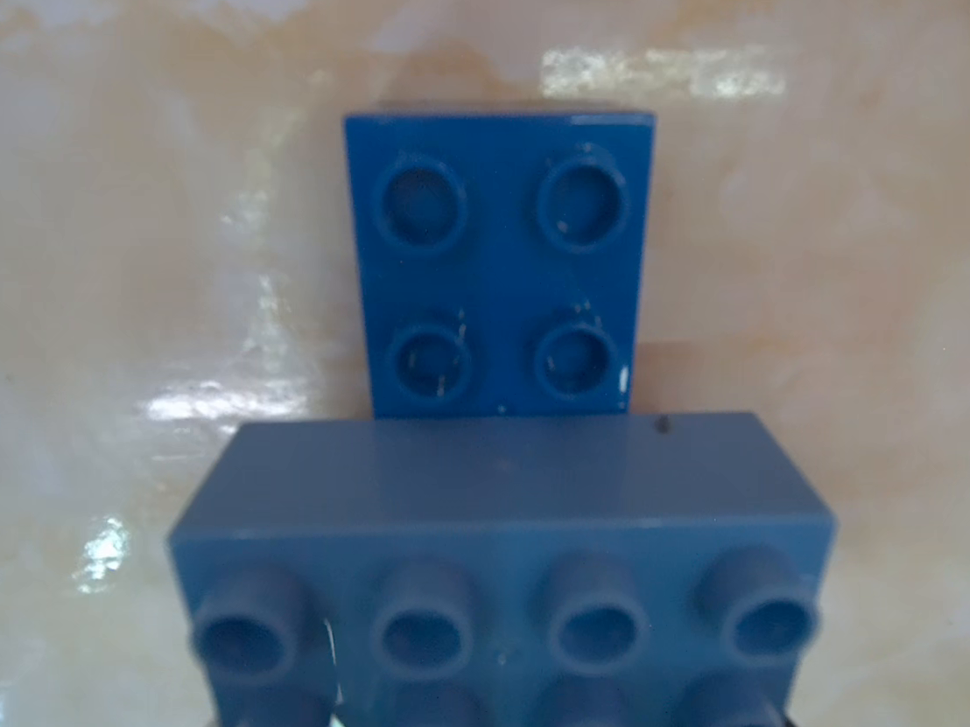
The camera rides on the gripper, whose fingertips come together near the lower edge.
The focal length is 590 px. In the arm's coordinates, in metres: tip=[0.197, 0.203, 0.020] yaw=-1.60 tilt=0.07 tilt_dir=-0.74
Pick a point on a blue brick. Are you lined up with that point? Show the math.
Blue brick: at (521, 293)
Going straight down, the gripper lands at: (497, 621)
Error right in the picture ≈ 0.002 m
Error up in the picture ≈ 0.065 m
Picture right, in the arm's axes = (cos(yaw), sin(yaw)) = (cos(-1.60), sin(-1.60)) = (-0.029, -1.000)
Picture up, in the arm's axes = (-sin(yaw), cos(yaw)) = (1.000, -0.029)
Move = error right * picture right + error up * picture up = 0.002 * (-0.029, -1.000) + 0.065 * (1.000, -0.029) = (0.065, -0.004) m
New position = tip + move = (0.197, 0.203) + (0.065, -0.004) = (0.262, 0.199) m
Distance to move = sqrt(0.065^2 + (-0.004)^2) = 0.065 m
Lined up (within 0.02 m)? 0.065 >= 0.02, so no
